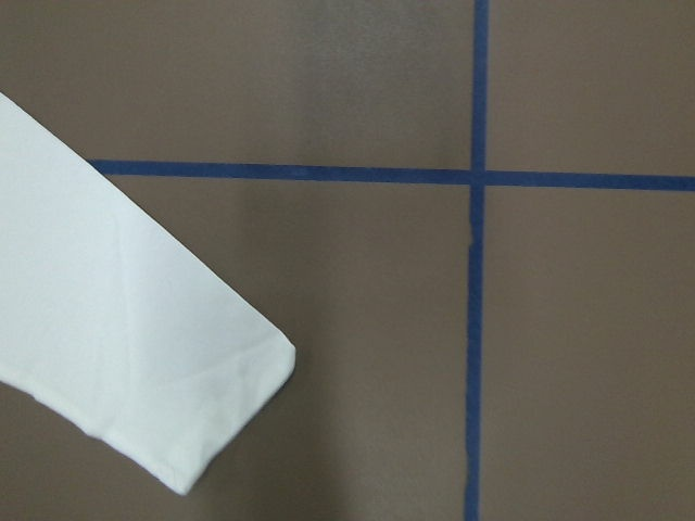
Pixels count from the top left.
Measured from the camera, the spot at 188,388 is 337 millimeters away.
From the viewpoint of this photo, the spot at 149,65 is 346 millimeters away.
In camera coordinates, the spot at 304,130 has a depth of 342 millimeters.
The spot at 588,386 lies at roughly 333 millimeters from the camera.
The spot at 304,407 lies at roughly 336 millimeters from the camera.
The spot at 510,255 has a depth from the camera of 337 millimeters.
